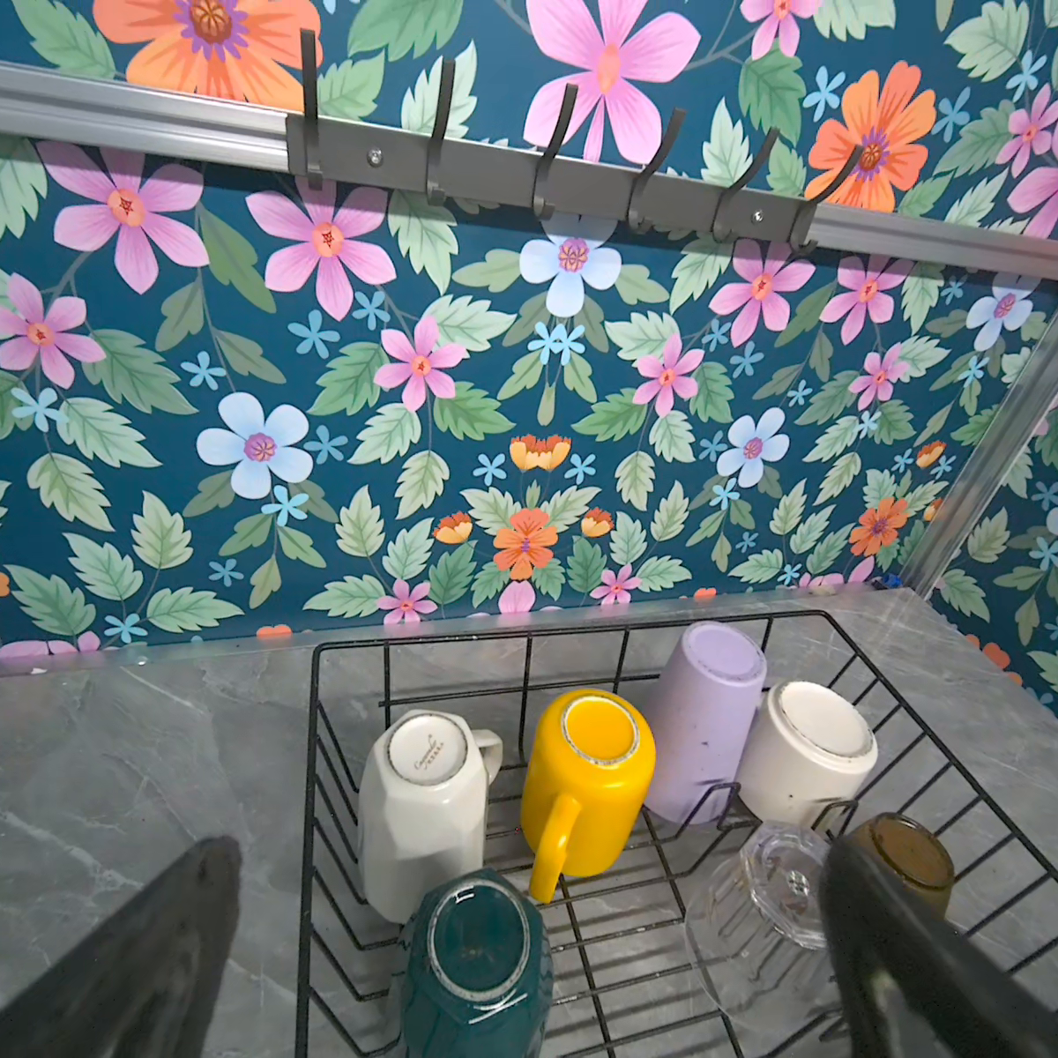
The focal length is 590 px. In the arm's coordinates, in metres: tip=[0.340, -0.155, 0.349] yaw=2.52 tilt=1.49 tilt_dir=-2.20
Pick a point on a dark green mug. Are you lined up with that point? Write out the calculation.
Dark green mug: at (473, 963)
Going straight down, the gripper lands: below the image
Gap right in the image ≈ 0.008 m
Gap up in the image ≈ 0.077 m
Image right, in the arm's axes = (cos(yaw), sin(yaw)) = (cos(2.52), sin(2.52)) = (-0.813, 0.582)
Image up, in the arm's axes = (-sin(yaw), cos(yaw)) = (-0.582, -0.813)
Move = gap right · image right + gap up · image up = 0.008 · (-0.813, 0.582) + 0.077 · (-0.582, -0.813) = (-0.051, -0.058) m
New position = tip + move = (0.340, -0.155) + (-0.051, -0.058) = (0.289, -0.213) m
Distance to move = √((-0.051)² + (-0.058)²) = 0.077 m
Lined up (within 0.02 m)? 0.077 ≥ 0.02, so no
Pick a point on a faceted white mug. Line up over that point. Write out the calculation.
Faceted white mug: at (425, 804)
Going straight down, the gripper lands: below the image
Gap right in the image ≈ -0.024 m
Gap up in the image ≈ 0.150 m
Image right, in the arm's axes = (cos(yaw), sin(yaw)) = (cos(2.52), sin(2.52)) = (-0.813, 0.582)
Image up, in the arm's axes = (-sin(yaw), cos(yaw)) = (-0.582, -0.813)
Move = gap right · image right + gap up · image up = -0.024 · (-0.813, 0.582) + 0.150 · (-0.582, -0.813) = (-0.068, -0.136) m
New position = tip + move = (0.340, -0.155) + (-0.068, -0.136) = (0.272, -0.291) m
Distance to move = √((-0.068)² + (-0.136)²) = 0.152 m
Lined up already (within 0.02 m)? 0.152 ≥ 0.02, so no
